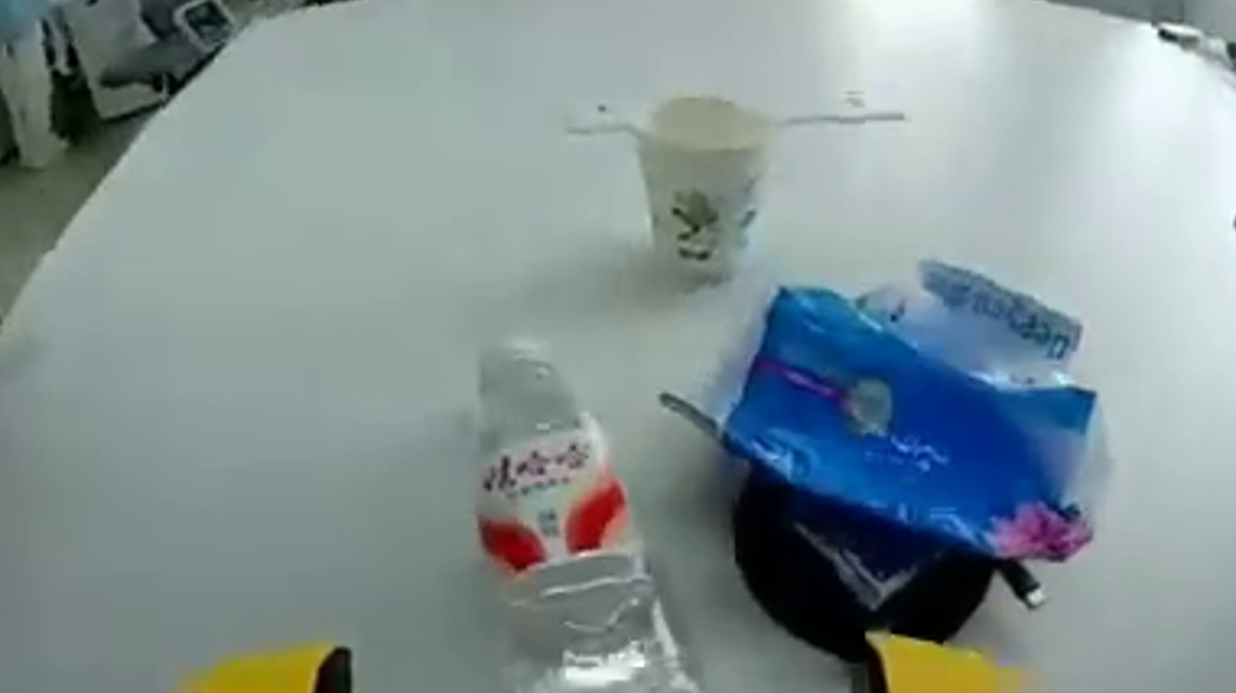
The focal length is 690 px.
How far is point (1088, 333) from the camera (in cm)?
33.1
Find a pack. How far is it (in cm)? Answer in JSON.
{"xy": [905, 427], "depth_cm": 22.0}
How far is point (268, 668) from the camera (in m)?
0.091
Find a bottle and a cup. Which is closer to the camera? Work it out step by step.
Bottle: at (564, 600), depth ≈ 18.2 cm
Cup: at (704, 183), depth ≈ 32.3 cm
Compare the depths: 18.2 < 32.3
Answer: bottle
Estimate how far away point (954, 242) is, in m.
0.395
